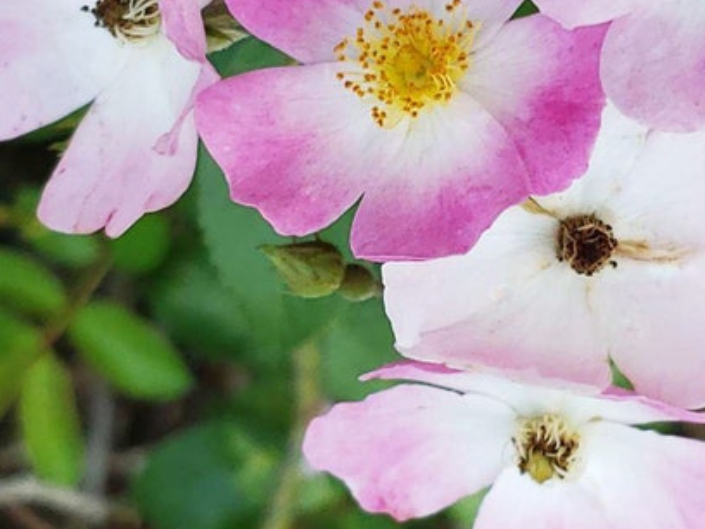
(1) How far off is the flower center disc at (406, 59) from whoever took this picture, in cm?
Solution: Looks like 19.7 centimeters.
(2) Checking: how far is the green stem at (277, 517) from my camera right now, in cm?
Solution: I'd estimate 26.9 centimeters.
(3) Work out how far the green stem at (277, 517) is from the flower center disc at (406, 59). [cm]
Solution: About 9.3 centimeters, straight-line.
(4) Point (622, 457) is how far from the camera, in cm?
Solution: Close to 21.2 centimeters.
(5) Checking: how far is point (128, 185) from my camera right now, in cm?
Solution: Roughly 19.5 centimeters.
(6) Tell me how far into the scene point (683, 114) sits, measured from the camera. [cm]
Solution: Its depth is about 18.1 centimeters.
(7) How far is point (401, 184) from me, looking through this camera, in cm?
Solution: The camera is 19.2 centimeters from point (401, 184).
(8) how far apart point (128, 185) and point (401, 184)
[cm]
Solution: Close to 2.6 centimeters.
